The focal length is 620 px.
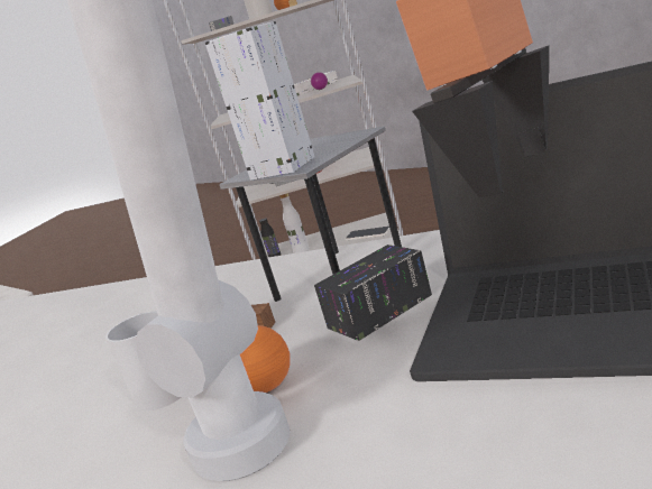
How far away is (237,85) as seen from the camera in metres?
0.80

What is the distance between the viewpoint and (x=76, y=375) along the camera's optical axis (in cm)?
90.2

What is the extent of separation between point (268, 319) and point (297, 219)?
53.68 inches

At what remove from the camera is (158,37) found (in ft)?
1.55

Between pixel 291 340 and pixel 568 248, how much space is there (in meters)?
0.37

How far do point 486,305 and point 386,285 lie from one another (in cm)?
12.3

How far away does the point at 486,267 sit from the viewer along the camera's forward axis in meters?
0.82

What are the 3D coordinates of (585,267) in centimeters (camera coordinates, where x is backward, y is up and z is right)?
(-75.4, -2.8, 31.3)

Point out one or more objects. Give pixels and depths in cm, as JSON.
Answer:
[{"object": "laptop", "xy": [611, 233], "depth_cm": 75.3}, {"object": "box", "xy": [373, 291], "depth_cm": 76.6}]

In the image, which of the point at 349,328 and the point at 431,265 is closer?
the point at 349,328

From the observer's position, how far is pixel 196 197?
523 millimetres

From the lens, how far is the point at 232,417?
0.58 metres

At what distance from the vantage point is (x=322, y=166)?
0.82 m

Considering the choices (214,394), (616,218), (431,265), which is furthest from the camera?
(431,265)

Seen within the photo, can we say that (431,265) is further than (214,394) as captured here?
Yes

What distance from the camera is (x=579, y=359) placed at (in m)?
0.59

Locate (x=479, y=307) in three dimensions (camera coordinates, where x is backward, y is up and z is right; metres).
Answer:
(-0.731, -0.075, 0.181)

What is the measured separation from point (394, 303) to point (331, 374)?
13.6cm
